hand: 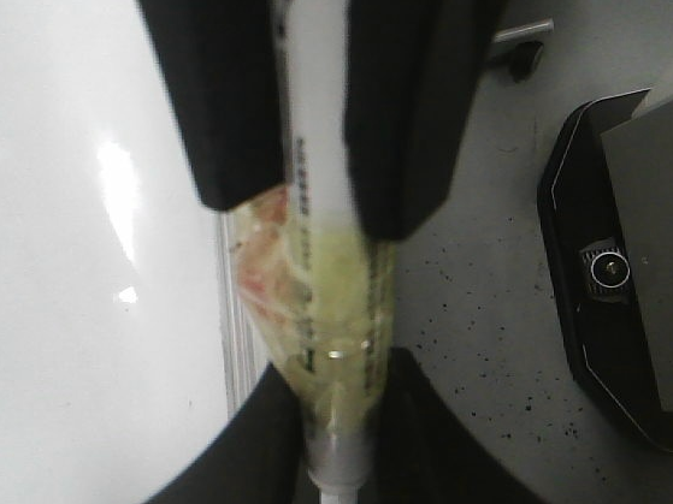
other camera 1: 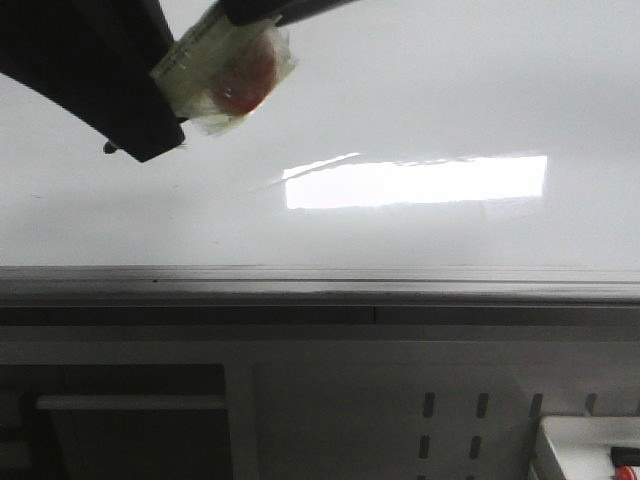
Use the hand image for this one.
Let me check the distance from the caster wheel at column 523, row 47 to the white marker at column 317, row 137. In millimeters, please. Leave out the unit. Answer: 1086
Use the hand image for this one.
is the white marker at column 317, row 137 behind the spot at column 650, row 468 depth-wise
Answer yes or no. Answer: no
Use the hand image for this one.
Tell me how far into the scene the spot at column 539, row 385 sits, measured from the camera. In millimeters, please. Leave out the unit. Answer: 999
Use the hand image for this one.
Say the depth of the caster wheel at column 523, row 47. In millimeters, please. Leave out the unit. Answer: 1047
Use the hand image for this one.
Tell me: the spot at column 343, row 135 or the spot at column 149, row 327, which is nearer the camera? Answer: spot at column 343, row 135
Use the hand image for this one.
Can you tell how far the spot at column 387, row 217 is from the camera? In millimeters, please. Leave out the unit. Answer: 80
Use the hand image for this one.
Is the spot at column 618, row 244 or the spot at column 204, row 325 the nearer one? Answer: spot at column 204, row 325
